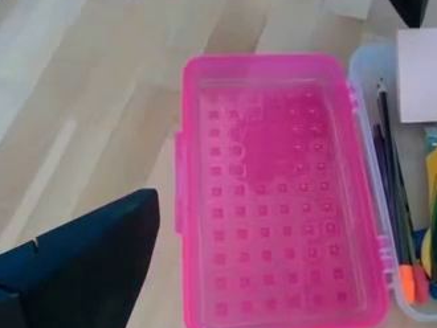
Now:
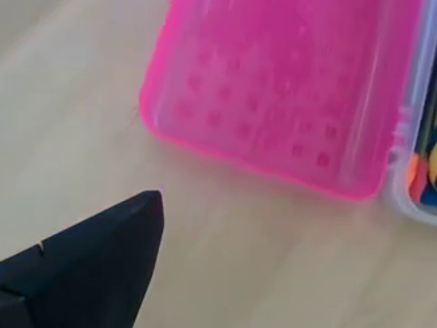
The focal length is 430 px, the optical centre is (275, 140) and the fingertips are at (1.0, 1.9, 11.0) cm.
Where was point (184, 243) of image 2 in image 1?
out of view
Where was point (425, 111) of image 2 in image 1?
[396, 229]
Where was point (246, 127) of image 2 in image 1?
[273, 301]
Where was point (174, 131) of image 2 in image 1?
out of view
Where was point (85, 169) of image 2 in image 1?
out of view
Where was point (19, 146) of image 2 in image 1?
out of view
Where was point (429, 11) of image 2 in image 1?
[367, 150]
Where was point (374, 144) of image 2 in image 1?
[372, 270]
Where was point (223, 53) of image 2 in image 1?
[232, 249]
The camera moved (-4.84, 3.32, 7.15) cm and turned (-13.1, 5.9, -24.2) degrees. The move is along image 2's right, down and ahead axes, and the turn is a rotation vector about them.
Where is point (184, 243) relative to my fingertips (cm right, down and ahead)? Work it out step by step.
Match in image 1: out of view, so can't triangulate
Depth ≈ 23.2 cm
Right of the camera = (x - centre x) · depth / focal length = (184 - 275) · 23.2 / 430 = -4.9 cm
Down from the camera = (y - centre y) · depth / focal length = (243 - 140) · 23.2 / 430 = 5.6 cm
From the fingertips = (right, down, depth) - fingertips = (-4.9, 5.6, 23.2) - (1.0, 1.9, 11.0) = (-5.9, 3.7, 12.2) cm
Between the fingers? no
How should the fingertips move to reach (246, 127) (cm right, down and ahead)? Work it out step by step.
Match in image 1: (273, 301)
Lens distortion: small
Corrected for the turn = (273, 301) rotated by (13.1, -5.9, 24.2) degrees = (188, 177)
Parallax in x = 188 - 246 = -58 px
Pixels from centre = 188 - 275 = -87 px
Depth = (focal length · move right - pixels from centre · move ahead) / parallax = (430 · (-4.84) - (-87) · 7.15) / (-58) = (-2081.2 - (-622.05)) / (-58) = -1459.15 / (-58) = 25.2 cm
Right of the camera = (x - centre x) · depth / focal length = (246 - 275) · 25.2 / 430 = -1.7 cm
Down from the camera = (y - centre y) · depth / focal length = (127 - 140) · 25.2 / 430 = -0.8 cm
From the fingertips = (right, down, depth) - fingertips = (-1.7, -0.8, 25.2) - (1.0, 1.9, 11.0) = (-2.7, -2.7, 14.2) cm
Between the fingers? no
